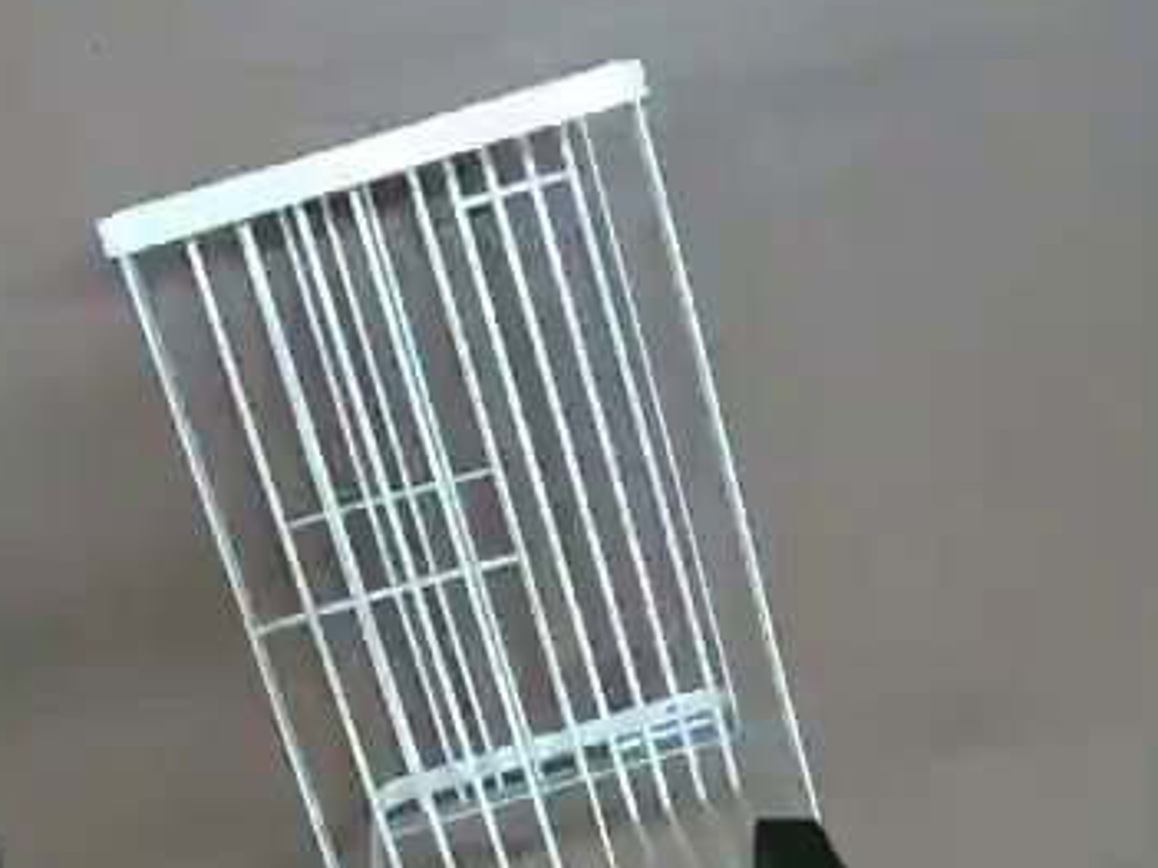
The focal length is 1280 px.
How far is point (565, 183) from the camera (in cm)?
56.9
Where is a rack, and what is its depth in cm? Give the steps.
Position in the image: (456, 542)
Opposite edges: (247, 640), (740, 493)
Size in the image = √((740 − 247)² + (640 − 493)²) = 514 px
Physical size ≈ 24.2 cm
Distance from the camera = focal length × physical size ÷ size in the image = 1280 × 24.2 ÷ 514 = 60.3 cm
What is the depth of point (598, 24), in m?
0.561
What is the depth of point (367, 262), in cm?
57.2
